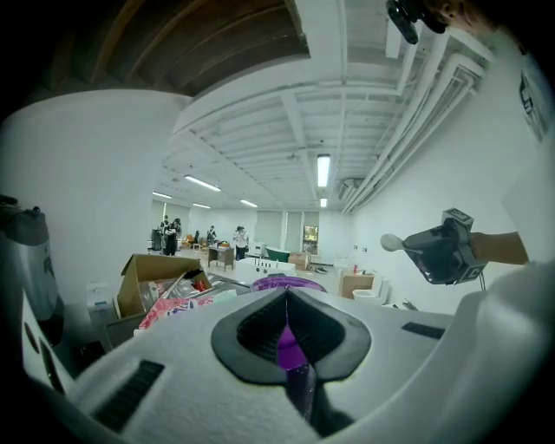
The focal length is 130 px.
From pixel (189, 170) to the scoop at (393, 243) it is 4.1 meters.
A string stretched from pixel (237, 270) to pixel (263, 201) would measure 2.8 meters.
From the lens, the scoop at (393, 243) is about 0.2 meters away.
In the real scene, pixel (170, 149) and pixel (223, 133) are separated by 1.3 meters, point to point.
In camera coordinates, pixel (263, 201) has a depth of 5.1 meters.
From where the picture was taken, pixel (189, 170) is about 2.9 meters away.
The distance of pixel (370, 245) from pixel (201, 283) is about 3.7 meters.
